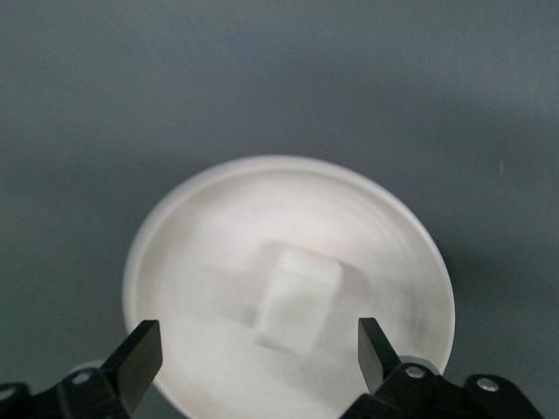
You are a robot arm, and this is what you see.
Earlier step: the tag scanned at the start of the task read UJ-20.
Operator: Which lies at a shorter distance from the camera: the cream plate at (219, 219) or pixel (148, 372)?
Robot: pixel (148, 372)
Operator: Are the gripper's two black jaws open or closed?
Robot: open
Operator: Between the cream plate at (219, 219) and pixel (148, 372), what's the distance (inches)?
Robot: 4.0
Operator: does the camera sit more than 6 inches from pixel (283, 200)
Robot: yes
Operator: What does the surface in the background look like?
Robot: a plain, dark grey surface
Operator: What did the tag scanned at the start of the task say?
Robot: UJ-20
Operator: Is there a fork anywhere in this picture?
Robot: No, there is no fork in view.
